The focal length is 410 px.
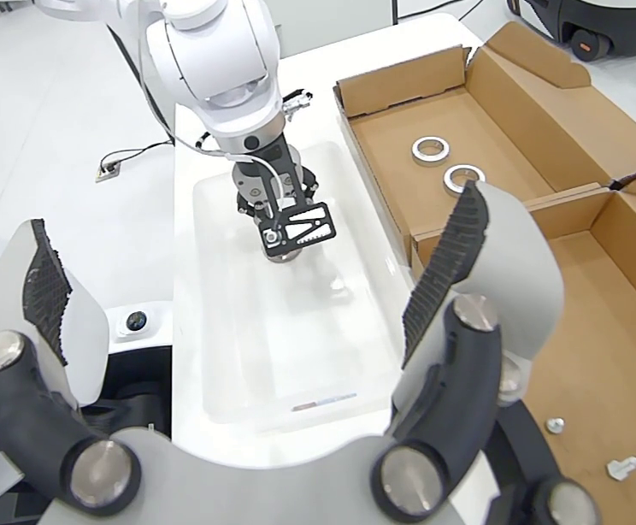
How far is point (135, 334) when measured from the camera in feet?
2.90

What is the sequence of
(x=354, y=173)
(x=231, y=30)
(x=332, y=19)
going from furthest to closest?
(x=332, y=19) > (x=354, y=173) > (x=231, y=30)

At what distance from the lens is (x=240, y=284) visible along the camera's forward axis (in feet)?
1.76

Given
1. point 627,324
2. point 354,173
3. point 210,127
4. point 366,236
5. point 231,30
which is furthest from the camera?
point 354,173

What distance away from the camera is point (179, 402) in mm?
461

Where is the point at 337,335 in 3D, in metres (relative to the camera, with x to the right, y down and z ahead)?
(0.017, 0.080, 0.479)

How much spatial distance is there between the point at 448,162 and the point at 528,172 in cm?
10.1

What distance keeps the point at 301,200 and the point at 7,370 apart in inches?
12.61

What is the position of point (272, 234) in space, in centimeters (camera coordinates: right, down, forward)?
(-4.5, -2.5, 38.1)

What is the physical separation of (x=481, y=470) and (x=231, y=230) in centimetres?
39.6

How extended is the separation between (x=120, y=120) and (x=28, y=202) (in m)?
0.60

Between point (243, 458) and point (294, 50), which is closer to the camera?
point (243, 458)

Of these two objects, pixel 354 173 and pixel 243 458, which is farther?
pixel 354 173

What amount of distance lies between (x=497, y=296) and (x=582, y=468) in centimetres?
38.1

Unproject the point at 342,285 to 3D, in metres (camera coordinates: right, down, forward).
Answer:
(0.024, 0.027, 0.510)

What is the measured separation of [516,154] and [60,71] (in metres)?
3.00

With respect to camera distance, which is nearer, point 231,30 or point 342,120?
point 231,30

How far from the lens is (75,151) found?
1.91 metres

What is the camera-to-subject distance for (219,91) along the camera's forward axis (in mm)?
327

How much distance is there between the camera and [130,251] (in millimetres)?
1484

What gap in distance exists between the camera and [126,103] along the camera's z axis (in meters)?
2.05

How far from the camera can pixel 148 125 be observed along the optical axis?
188.9 centimetres

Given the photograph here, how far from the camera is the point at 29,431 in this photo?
6.3cm
